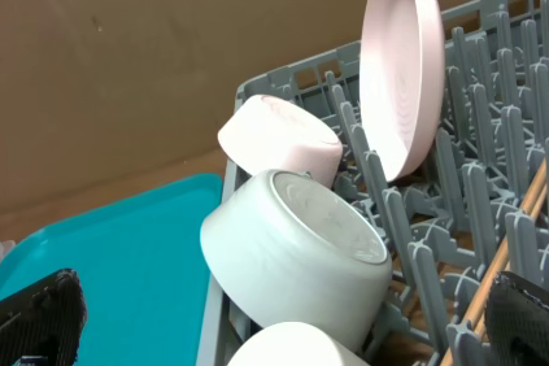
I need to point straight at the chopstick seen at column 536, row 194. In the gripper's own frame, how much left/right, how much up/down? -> right: 17.9 centimetres, down: 8.8 centimetres
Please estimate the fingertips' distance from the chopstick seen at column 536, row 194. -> ~27.1 centimetres
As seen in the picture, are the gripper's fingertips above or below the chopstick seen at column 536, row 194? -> below
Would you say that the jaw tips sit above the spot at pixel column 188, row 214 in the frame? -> no
